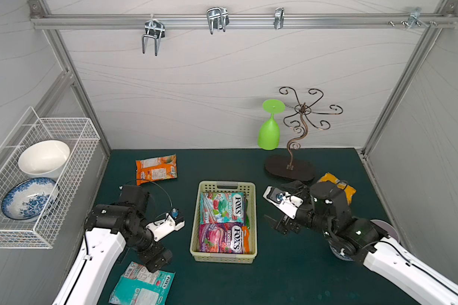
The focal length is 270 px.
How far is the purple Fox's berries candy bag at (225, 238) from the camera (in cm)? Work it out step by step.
Endpoints: (225, 222), (225, 253)
True size ~ 10.8 cm
Size in the image = 253 - 222 = 31 px
Distance from the camera = focal length * true size / size in the image = 270 * 10.8 / 31 = 94.1 cm
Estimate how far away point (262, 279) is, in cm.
86.5
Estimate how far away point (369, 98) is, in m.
1.080
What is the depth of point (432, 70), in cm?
89.9
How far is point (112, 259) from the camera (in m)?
0.490
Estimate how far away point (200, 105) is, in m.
1.109
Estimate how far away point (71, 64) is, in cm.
93.4
